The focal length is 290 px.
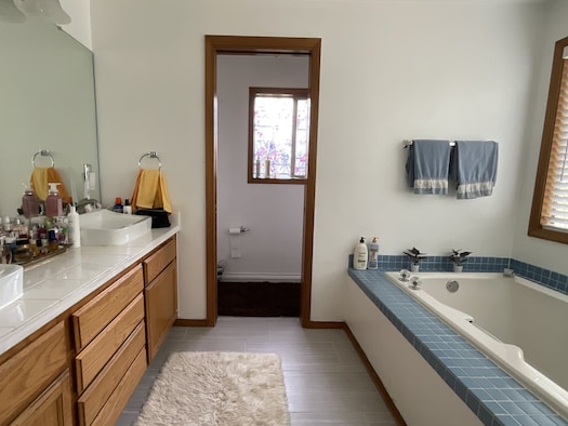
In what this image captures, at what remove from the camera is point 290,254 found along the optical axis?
3.39 m

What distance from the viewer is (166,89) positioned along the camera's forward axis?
202 centimetres

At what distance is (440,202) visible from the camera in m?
2.33

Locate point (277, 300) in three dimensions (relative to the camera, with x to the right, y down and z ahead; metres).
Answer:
(-0.08, 0.86, 2.86)

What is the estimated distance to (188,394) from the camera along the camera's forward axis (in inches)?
61.7

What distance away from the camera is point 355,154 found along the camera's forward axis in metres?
2.21

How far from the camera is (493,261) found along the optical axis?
241cm

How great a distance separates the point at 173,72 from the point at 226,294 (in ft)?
6.74

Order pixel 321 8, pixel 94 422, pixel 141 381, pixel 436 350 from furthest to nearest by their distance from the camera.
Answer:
pixel 321 8
pixel 141 381
pixel 436 350
pixel 94 422

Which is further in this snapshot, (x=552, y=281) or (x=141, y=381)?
(x=552, y=281)

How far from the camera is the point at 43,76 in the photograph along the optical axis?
4.93ft

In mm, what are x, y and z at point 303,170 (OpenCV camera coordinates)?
(206, -493, 3341)

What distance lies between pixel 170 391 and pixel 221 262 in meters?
1.79

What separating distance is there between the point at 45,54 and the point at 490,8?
2931mm

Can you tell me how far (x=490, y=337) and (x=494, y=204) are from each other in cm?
137

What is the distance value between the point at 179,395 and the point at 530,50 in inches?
130

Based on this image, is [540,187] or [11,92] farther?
[540,187]

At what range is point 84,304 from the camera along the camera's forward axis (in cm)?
100

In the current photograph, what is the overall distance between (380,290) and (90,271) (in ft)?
5.29

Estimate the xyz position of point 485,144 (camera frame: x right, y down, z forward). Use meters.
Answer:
(1.46, -0.50, 2.23)

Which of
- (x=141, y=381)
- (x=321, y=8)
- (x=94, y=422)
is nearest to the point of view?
(x=94, y=422)

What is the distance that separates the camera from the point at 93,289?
1.04 meters

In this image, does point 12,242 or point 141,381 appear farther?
point 141,381
